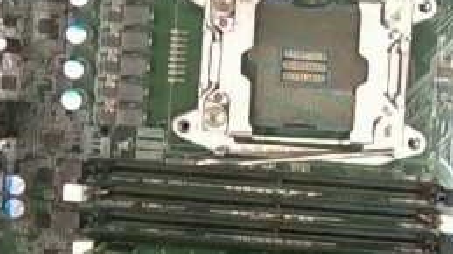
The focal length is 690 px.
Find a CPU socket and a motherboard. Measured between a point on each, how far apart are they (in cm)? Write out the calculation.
CPU socket: at (306, 49), depth ≈ 28.0 cm
Motherboard: at (252, 67), depth ≈ 28.0 cm
Offset across the image ≈ 2.3 cm
Depth offset = 28.0 - 28.0 = 0.0 cm
Straight-line distance = sqrt(offset across the image^2 + depth offset^2) = sqrt(2.3^2 + 0.0^2) = 2.3 cm
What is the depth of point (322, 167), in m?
0.283
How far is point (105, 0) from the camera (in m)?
0.281
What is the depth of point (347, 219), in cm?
28.3
